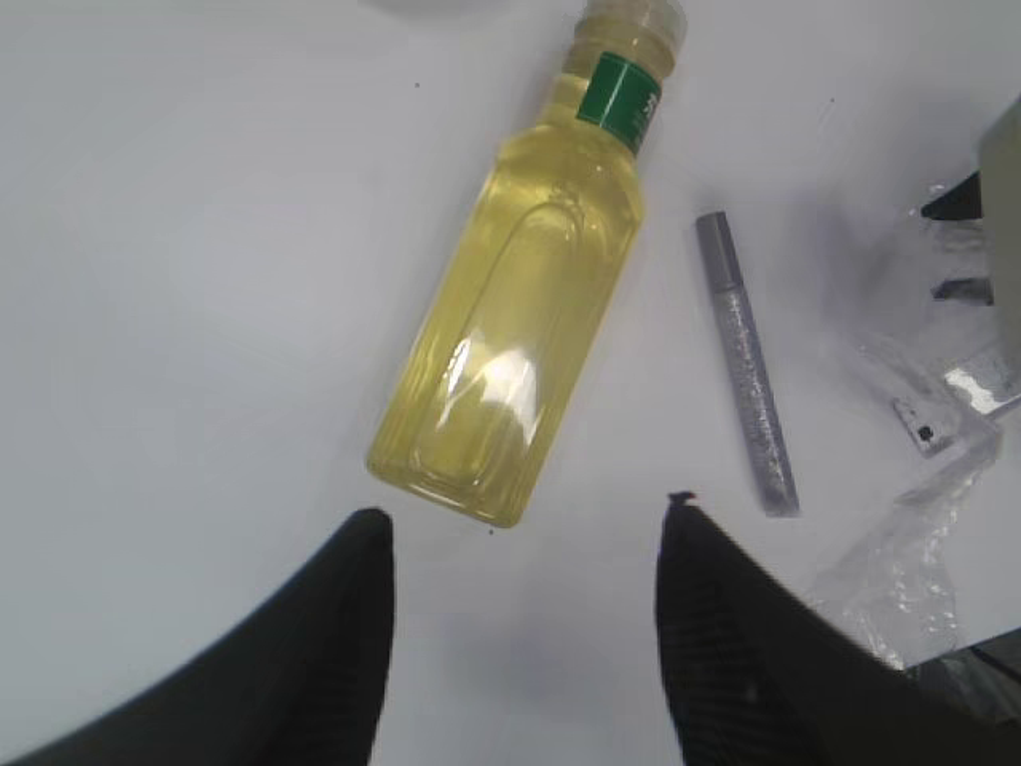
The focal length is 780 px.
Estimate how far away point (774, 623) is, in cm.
8.5
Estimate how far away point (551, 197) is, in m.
0.276
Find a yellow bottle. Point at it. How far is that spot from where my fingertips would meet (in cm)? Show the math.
Where the fingertips would meet: pixel (525, 564), depth ≈ 12.0 cm
Yellow bottle: pixel (511, 319), depth ≈ 27.4 cm
Ahead = object depth − fingertip depth = 27.4 − 12.0 = 15.4 cm
Right of the fingertips ≈ -0.2 cm
Down from the fingertips ≈ -4.5 cm
Total distance = √(ahead² + right² + down²) = √(15.4² + (-0.2)² + (-4.5)²) = 16.0 cm
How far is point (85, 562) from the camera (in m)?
0.305
